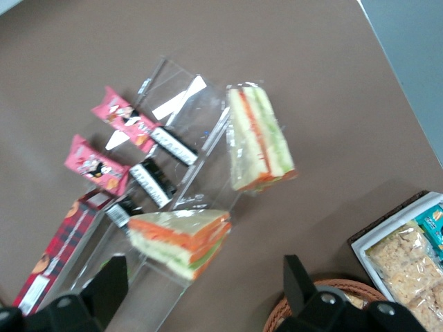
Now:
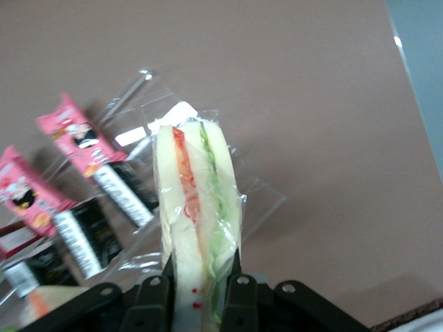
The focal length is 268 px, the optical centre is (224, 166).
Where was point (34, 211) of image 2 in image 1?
[106, 178]
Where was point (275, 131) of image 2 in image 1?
[271, 86]
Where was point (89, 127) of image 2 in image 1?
[132, 108]
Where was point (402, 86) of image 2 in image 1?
[365, 29]
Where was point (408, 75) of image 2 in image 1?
[369, 19]
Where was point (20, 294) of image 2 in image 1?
[119, 225]
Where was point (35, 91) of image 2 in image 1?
[80, 91]
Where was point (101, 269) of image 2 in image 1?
[169, 199]
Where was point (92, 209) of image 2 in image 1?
[151, 163]
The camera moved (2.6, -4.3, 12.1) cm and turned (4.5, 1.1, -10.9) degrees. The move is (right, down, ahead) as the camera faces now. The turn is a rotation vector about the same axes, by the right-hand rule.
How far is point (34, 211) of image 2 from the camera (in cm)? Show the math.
Match in image 1: (106, 178)
Lens distortion: small
With the camera's turn undone = (106, 178) rotated by (-4.5, -1.1, 10.9) degrees = (97, 176)
Shift in x = 97 - 34 = 63 px
Pixels from centre = 97 - 224 = -127 px
Depth = (focal length * move right - pixels from centre * move ahead) / shift = (268 * 2.6 - (-127) * 12.1) / 63 = (696.8 - (-1536.7)) / 63 = 2233.5 / 63 = 35.5 cm
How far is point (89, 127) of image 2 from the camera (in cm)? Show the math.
Match in image 1: (132, 108)
Lens distortion: small
With the camera's turn undone = (132, 108) rotated by (-4.5, -1.1, 10.9) degrees = (138, 113)
Shift in x = 138 - 89 = 49 px
Pixels from centre = 138 - 224 = -86 px
Depth = (focal length * move right - pixels from centre * move ahead) / shift = (268 * 2.6 - (-86) * 12.1) / 49 = (696.8 - (-1040.6)) / 49 = 1737.4 / 49 = 35.5 cm
